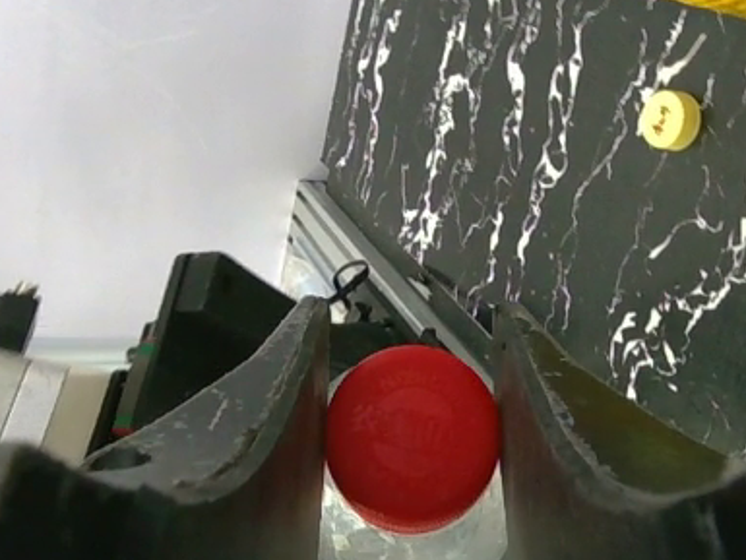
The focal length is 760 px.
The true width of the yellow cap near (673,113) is 3.1 cm.
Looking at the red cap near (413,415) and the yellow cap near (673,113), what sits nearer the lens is the red cap.
